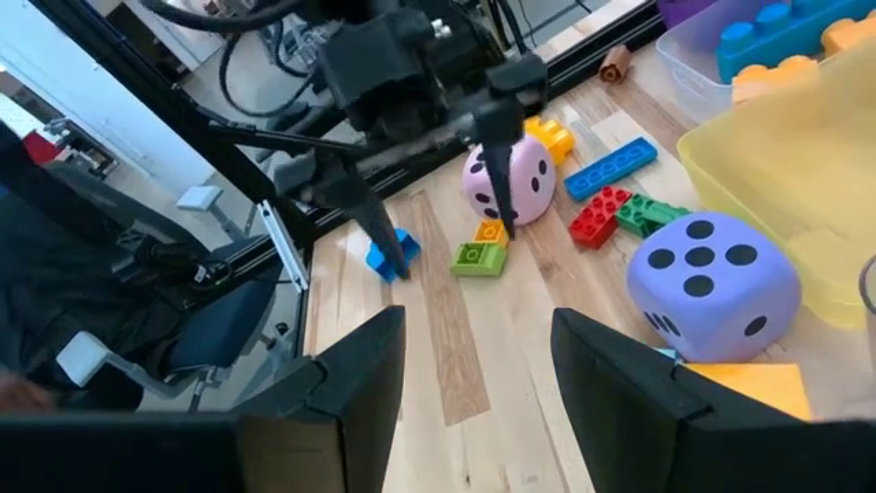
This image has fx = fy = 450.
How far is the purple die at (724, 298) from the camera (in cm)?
29.6
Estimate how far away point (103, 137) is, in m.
3.489
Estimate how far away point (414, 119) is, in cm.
27.9
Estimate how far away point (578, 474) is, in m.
0.322
